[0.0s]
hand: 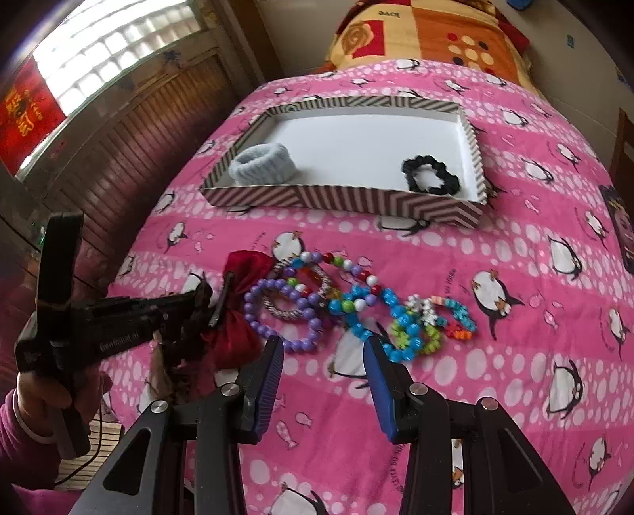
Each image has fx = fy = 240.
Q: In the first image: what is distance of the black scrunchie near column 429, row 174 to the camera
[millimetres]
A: 237 millimetres
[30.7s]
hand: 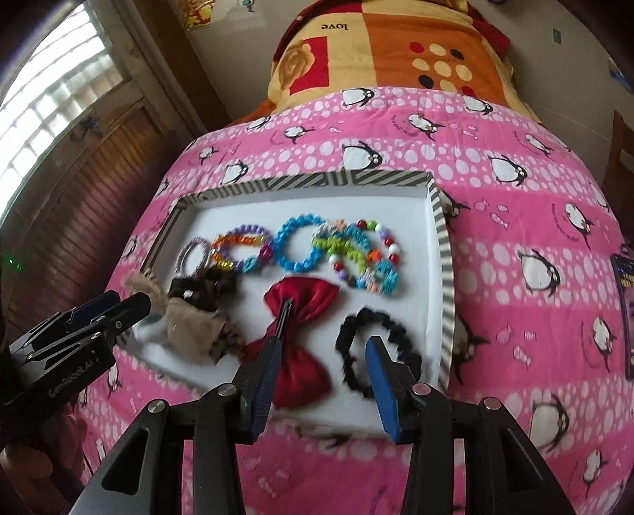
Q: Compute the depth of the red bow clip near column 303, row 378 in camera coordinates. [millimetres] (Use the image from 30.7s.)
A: 170 millimetres
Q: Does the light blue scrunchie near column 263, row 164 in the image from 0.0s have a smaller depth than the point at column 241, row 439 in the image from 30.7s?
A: nope
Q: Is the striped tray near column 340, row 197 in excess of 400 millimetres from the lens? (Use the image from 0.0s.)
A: nope
